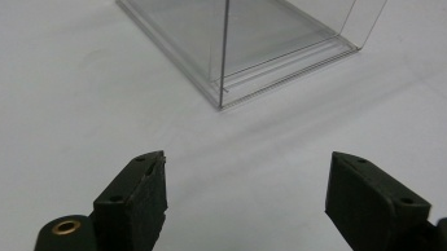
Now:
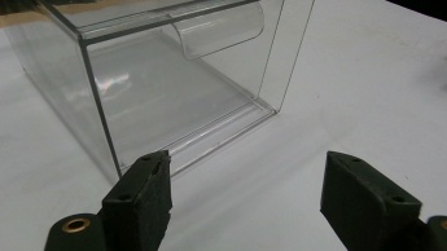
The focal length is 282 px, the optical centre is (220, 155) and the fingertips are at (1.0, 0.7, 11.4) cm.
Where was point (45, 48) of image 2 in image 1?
out of view
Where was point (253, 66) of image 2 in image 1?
[338, 5]
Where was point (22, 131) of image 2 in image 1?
[117, 46]
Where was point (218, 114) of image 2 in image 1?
[296, 46]
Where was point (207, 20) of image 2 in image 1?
out of view
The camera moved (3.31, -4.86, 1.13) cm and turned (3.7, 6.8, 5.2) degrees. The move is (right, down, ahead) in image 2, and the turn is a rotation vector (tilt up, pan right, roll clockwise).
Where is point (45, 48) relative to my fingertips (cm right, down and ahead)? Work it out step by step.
In image 1: out of view, so can't triangulate
Depth ≈ 15.4 cm
Right of the camera = (x − centre x) × depth / focal length = (45 − 220) × 15.4 / 282 = -9.6 cm
Down from the camera = (y − centre y) × depth / focal length = (48 − 155) × 15.4 / 282 = -5.8 cm
Offset = (right, down, depth) − fingertips = (-9.6, -5.8, 15.4) − (1.0, 0.7, 11.4) = (-10.6, -6.5, 4.0) cm
Between the fingers? no
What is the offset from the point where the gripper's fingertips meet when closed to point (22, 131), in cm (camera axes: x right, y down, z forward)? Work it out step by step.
In image 1: (117, 46)
Lens distortion: small
Without the rotation = (117, 46) rotated by (-3.7, -6.8, -5.2) degrees = (71, 73)
Shift in y = 73 − 131 = -58 px
Pixels from centre = 73 − 155 = -82 px
Depth = (focal length × move down − pixels from centre × move ahead) / shift = (282 × (-4.86) − (-82) × 1.13) / (-58) = (-1370.52 − (-92.66)) / (-58) = -1277.86 / (-58) = 22.0 cm
Right of the camera ≈ -15.6 cm
Down from the camera ≈ -1.9 cm
Offset = (right, down, depth) − fingertips = (-15.6, -1.9, 22.0) − (1.0, 0.7, 11.4) = (-16.6, -2.6, 10.6) cm
Between the fingers? no
